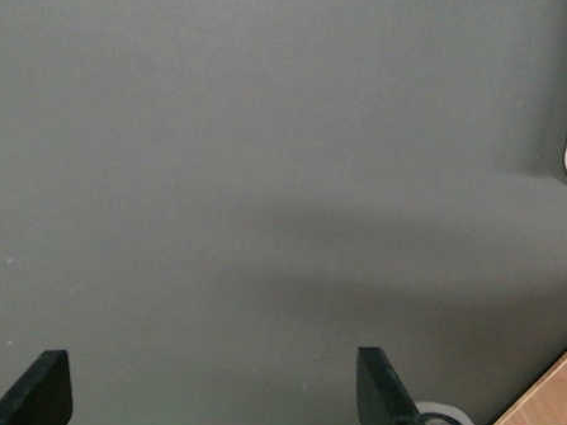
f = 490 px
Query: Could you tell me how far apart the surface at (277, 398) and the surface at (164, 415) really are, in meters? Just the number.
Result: 0.150
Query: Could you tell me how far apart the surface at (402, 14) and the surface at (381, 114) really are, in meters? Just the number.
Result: 0.102
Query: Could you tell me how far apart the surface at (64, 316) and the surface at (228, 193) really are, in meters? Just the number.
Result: 0.263
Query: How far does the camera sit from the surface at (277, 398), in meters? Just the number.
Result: 0.628
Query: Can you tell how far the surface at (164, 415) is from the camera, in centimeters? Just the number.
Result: 63.7
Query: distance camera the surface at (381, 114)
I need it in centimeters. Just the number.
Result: 52.7
